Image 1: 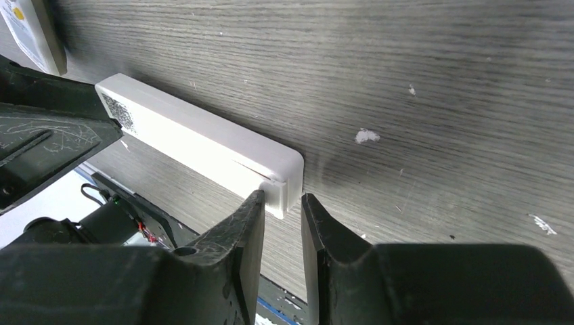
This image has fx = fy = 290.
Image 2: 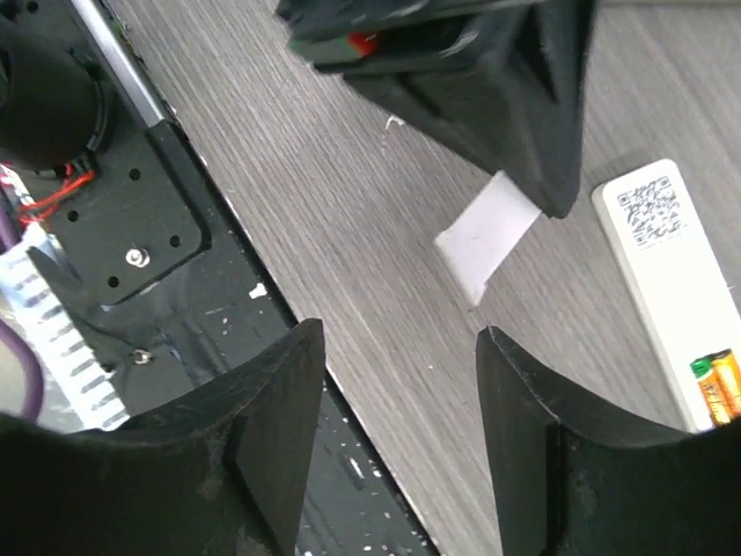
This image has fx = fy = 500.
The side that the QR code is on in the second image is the right.
